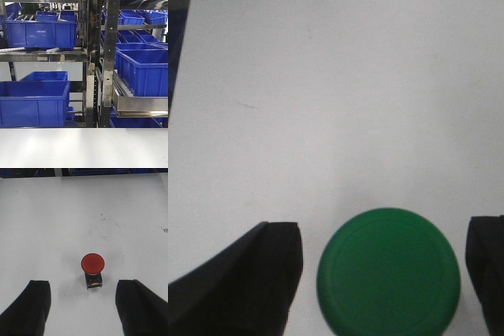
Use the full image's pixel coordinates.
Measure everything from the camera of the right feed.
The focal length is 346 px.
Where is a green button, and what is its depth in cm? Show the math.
Position in the image: (387, 273)
Opposite edges: (318, 271), (459, 271)
Apparent size = 459 - 318 = 141 px
True size ≈ 4.2 cm
Distance from the camera = focal length · true size / apparent size = 346 · 4.2 / 141 = 10.3 cm
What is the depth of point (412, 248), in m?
0.11
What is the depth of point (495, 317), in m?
0.08
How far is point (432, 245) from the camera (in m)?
0.11
